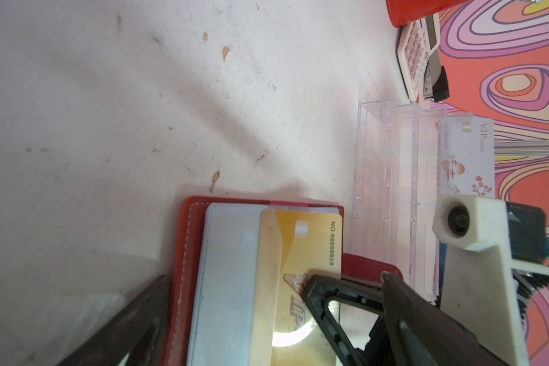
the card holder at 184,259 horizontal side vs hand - Left.
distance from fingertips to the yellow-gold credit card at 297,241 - 5.1 centimetres.
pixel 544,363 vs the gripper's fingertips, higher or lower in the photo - Lower.
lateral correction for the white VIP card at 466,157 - Right.
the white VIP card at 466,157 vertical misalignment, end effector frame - Down: 2.8 centimetres.
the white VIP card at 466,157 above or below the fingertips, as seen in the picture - Above.
